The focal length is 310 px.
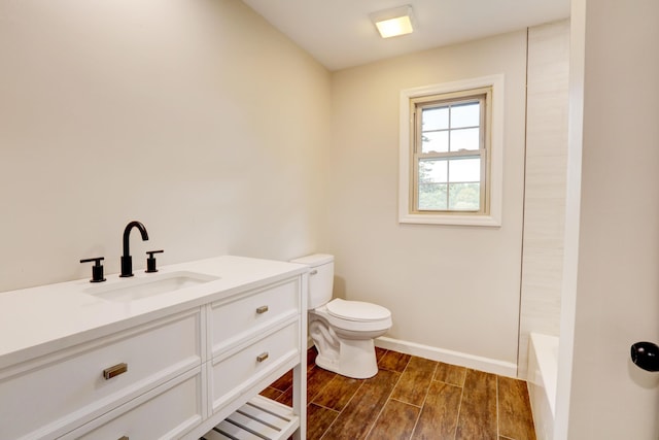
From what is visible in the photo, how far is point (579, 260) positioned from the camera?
733 mm

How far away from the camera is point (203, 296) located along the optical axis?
0.99 meters

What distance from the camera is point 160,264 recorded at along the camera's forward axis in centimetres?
147

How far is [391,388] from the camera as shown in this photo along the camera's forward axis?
2.04 meters

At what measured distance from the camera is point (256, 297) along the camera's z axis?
1.21 m

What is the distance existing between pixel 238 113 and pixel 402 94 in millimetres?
1364

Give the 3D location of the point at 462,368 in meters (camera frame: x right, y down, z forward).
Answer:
(1.01, 1.12, 2.32)

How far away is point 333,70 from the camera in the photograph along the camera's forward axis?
2.79 meters

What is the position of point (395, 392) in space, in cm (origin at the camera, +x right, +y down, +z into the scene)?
(43, 112, 200)

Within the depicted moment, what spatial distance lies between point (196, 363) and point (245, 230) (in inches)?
41.1

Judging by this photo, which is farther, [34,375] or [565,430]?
[565,430]

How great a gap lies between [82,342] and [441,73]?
8.58 ft

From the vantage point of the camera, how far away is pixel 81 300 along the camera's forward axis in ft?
3.05

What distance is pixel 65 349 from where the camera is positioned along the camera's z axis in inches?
27.0

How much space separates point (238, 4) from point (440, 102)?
1.59 m

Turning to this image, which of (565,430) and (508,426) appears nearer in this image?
(565,430)

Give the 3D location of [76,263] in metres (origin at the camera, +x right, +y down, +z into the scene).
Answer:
(-0.97, 0.17, 1.18)

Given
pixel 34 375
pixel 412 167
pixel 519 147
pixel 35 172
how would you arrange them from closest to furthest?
1. pixel 34 375
2. pixel 35 172
3. pixel 519 147
4. pixel 412 167

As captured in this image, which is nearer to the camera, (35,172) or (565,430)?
(565,430)

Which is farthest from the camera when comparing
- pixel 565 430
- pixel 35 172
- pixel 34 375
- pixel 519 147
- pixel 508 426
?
pixel 519 147

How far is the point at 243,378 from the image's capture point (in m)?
1.16

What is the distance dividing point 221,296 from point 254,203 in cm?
104

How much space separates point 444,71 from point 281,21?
126 cm
